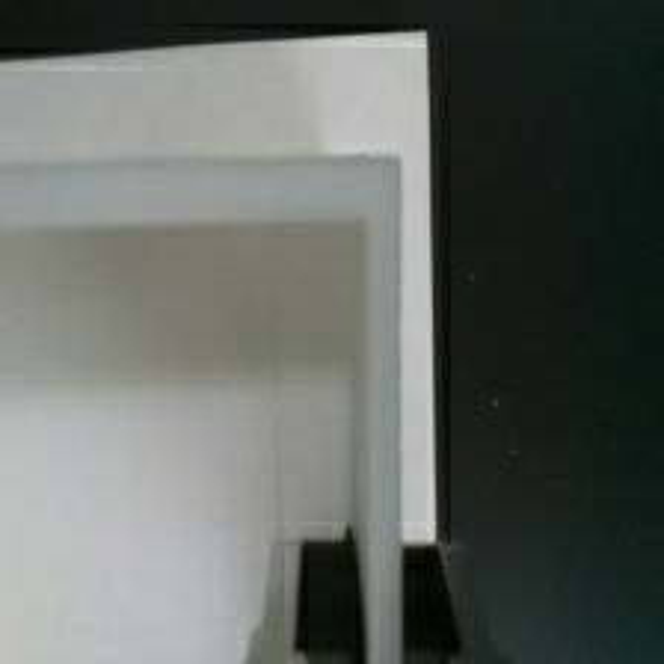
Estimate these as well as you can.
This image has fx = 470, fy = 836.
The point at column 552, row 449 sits 0.190 metres from the camera.
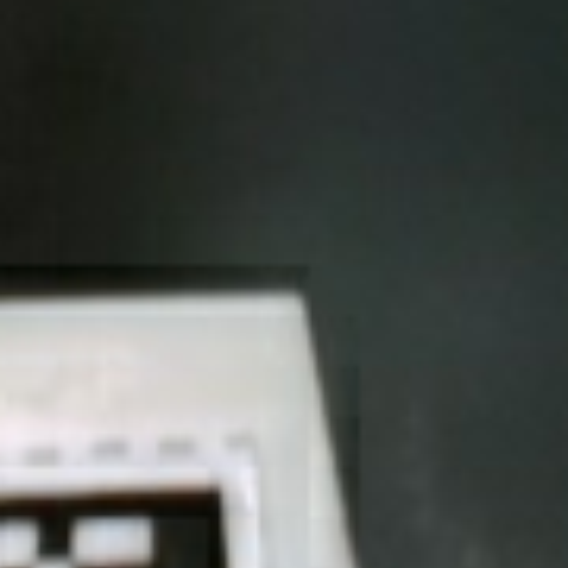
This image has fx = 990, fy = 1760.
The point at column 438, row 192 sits 0.138 metres from the camera.
